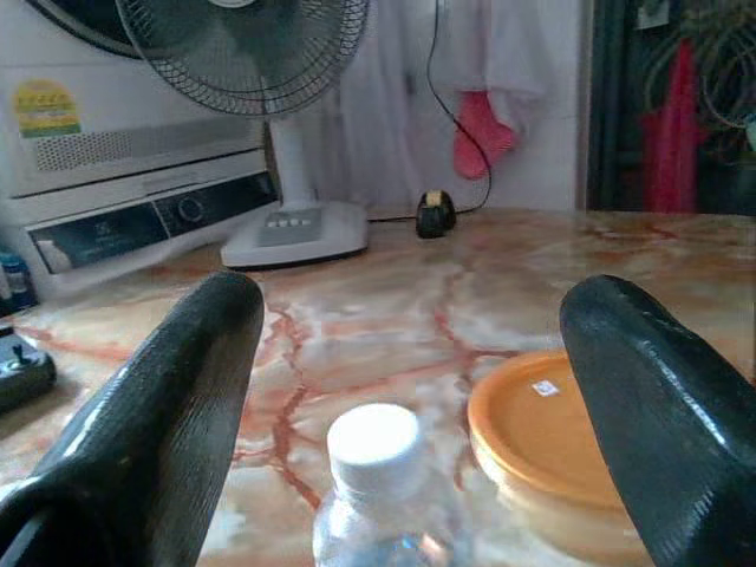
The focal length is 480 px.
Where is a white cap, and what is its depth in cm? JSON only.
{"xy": [376, 449], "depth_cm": 14.1}
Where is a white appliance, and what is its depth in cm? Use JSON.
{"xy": [124, 176], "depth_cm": 92.9}
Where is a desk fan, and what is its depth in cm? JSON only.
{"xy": [251, 58], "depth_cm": 71.8}
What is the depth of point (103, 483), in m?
0.053
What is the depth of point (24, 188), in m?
0.800
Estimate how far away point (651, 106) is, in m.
0.929
